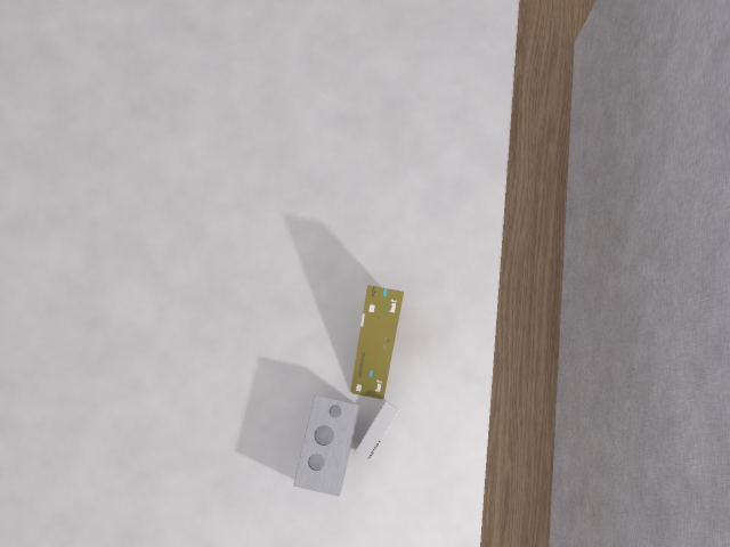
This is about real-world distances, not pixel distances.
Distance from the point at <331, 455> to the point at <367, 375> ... 113 millimetres
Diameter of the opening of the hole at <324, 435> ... 23 millimetres
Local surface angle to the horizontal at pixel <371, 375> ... 40 degrees
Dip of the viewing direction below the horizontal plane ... 77 degrees
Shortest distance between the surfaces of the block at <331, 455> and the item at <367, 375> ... 14 millimetres
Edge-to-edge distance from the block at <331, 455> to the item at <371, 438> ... 7 millimetres
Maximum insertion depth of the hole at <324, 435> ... 24 millimetres
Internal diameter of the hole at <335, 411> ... 15 millimetres
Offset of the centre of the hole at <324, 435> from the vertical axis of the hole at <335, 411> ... 30 millimetres
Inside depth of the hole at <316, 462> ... 17 millimetres
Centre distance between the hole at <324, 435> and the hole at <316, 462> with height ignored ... 31 millimetres
